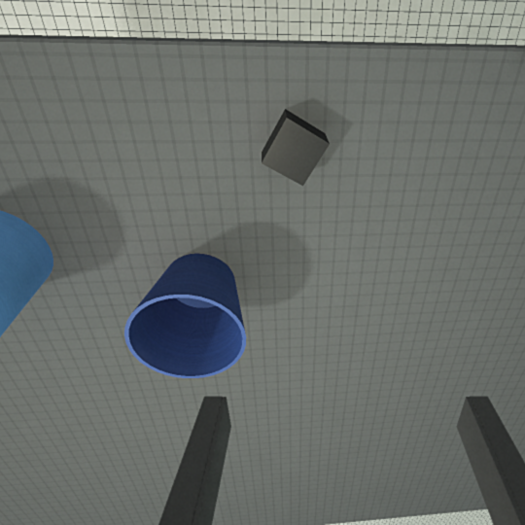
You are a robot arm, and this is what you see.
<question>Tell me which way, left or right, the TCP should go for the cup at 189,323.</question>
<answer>left</answer>
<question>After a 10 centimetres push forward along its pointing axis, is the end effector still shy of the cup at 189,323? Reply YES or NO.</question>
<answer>YES</answer>
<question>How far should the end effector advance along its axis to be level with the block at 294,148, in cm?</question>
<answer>20.2 centimetres</answer>
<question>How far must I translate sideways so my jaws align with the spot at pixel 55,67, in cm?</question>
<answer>17.7 centimetres to the left</answer>
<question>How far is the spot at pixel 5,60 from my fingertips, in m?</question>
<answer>0.303 metres</answer>
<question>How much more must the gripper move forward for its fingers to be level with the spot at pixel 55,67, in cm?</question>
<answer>21.2 centimetres</answer>
